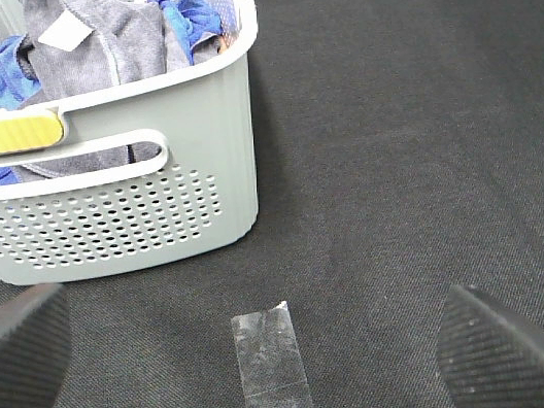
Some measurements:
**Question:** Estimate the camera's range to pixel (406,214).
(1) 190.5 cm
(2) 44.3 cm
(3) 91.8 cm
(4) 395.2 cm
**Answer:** (2) 44.3 cm

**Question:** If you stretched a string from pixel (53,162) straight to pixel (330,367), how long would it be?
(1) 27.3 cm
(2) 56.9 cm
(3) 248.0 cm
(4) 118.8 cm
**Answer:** (1) 27.3 cm

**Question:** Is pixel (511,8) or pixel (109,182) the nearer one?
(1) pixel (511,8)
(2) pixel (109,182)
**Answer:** (2) pixel (109,182)

